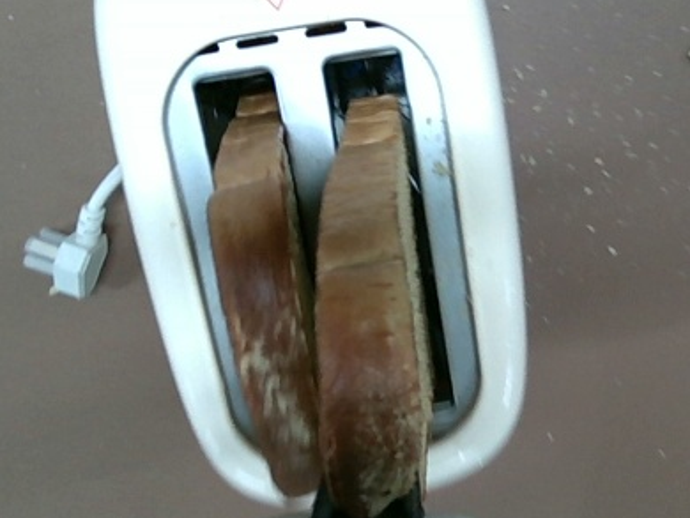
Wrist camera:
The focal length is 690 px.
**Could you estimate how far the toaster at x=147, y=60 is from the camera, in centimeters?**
21.5 cm

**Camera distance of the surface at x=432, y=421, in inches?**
9.9 in

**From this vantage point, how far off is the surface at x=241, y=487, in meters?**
0.256 m

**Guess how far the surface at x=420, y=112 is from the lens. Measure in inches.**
8.6 in

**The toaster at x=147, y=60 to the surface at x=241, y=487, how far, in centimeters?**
15.1 cm

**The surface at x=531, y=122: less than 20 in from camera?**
yes

